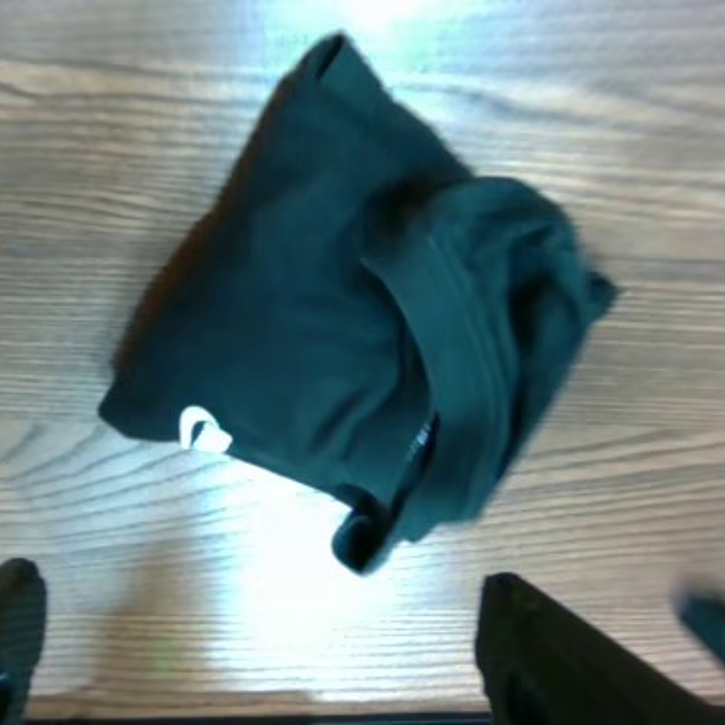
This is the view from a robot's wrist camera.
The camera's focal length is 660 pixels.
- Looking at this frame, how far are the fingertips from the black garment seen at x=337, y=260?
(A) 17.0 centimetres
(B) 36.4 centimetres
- A
